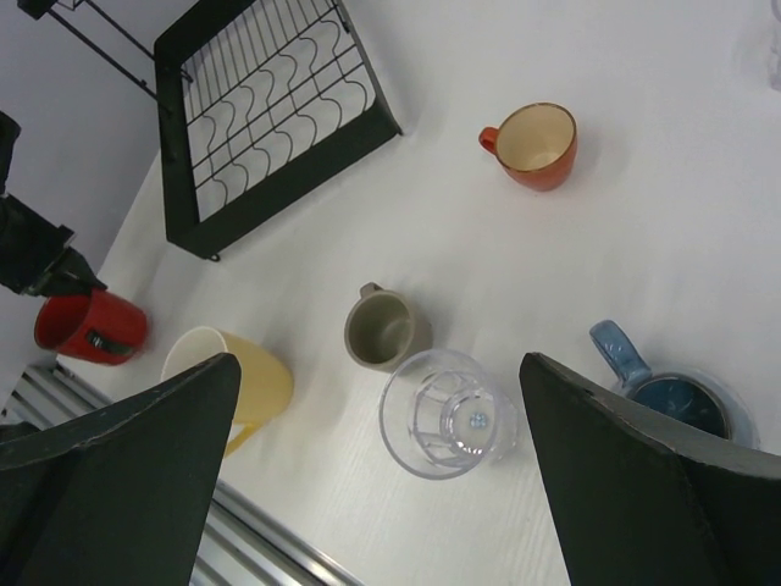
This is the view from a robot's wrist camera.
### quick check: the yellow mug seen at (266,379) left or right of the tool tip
left

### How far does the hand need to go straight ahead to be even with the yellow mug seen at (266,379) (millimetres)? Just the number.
145

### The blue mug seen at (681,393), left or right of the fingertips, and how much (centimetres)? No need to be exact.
17 to the right

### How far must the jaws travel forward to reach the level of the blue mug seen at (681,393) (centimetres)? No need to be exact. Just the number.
5

